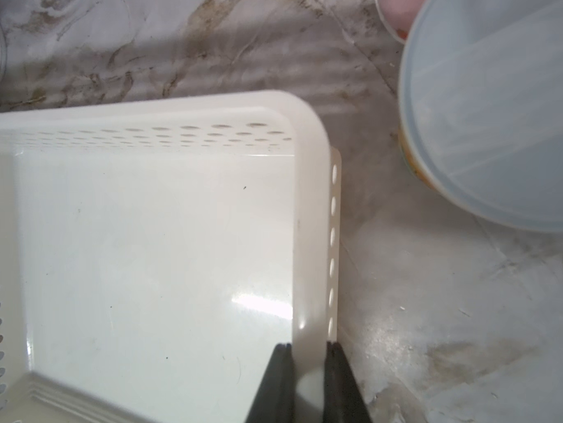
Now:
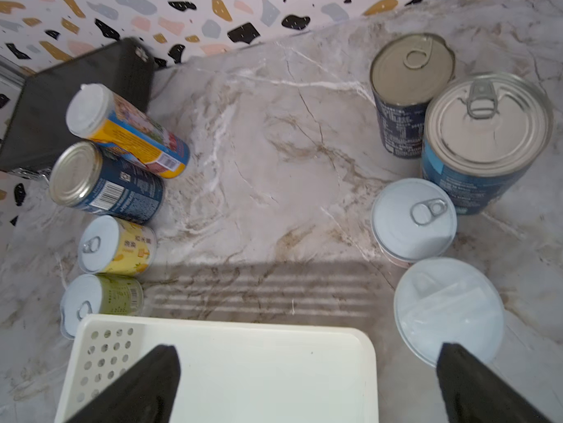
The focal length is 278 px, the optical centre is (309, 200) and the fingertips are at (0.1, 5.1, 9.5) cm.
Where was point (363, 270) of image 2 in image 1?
[342, 63]
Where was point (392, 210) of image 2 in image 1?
out of view
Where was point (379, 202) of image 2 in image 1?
out of view
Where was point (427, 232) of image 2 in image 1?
out of view
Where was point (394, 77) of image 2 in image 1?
out of view
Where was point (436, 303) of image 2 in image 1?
[521, 41]
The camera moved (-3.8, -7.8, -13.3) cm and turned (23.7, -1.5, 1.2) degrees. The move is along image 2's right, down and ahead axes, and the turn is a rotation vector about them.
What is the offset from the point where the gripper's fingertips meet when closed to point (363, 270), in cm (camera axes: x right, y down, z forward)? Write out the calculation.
Same point in image 1: (342, 63)
Lens distortion: small, but non-square pixels can throw off triangulation
Estimated depth ≈ 31.6 cm
Right of the camera ≈ 6.2 cm
Down from the camera ≈ 7.5 cm
Offset = (right, down, depth) − fingertips = (6.2, 7.5, 31.6) − (0.1, 5.1, 9.5) = (6.1, 2.4, 22.1) cm
Between the fingers? no
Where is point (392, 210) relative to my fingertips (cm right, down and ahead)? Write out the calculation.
Same point in image 1: out of view, so can't triangulate
Estimated depth ≈ 26.5 cm
Right of the camera = (x − centre x) × depth / focal length = (392 − 309) × 26.5 / 278 = 7.9 cm
Down from the camera = (y − centre y) × depth / focal length = (210 − 200) × 26.5 / 278 = 1.0 cm
Offset = (right, down, depth) − fingertips = (7.9, 1.0, 26.5) − (0.1, 5.1, 9.5) = (7.8, -4.1, 17.0) cm
Between the fingers? no
